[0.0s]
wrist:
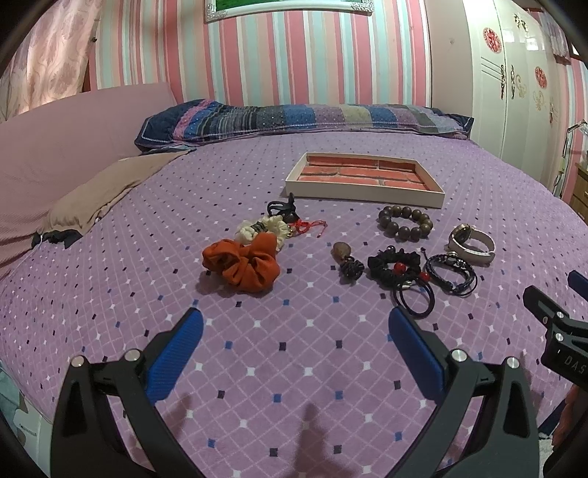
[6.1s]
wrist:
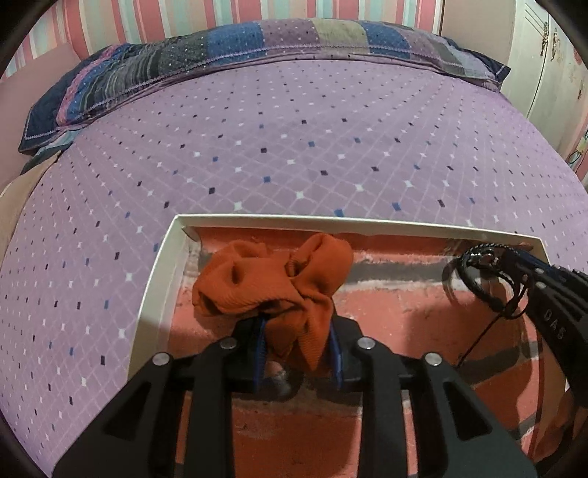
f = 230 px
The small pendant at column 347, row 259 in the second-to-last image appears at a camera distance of 268 millimetres.
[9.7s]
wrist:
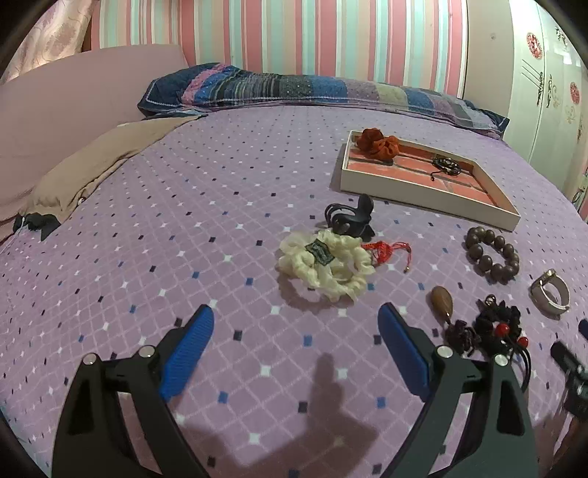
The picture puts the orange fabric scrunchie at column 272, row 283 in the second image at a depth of 88 millimetres.
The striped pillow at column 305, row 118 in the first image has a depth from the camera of 1110 millimetres.
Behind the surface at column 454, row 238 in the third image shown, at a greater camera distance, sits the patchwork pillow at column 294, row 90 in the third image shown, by 663 millimetres.
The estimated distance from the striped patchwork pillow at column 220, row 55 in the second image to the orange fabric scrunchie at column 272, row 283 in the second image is 687 millimetres.
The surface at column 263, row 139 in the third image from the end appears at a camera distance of 1059 millimetres.
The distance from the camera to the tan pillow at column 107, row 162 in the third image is 442 millimetres.
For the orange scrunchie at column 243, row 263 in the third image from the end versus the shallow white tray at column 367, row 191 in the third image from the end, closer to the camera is the orange scrunchie.
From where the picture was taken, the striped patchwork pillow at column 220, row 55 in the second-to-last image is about 456 millimetres away.
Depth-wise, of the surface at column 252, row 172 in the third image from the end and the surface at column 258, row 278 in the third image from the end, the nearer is the surface at column 258, row 278 in the third image from the end.
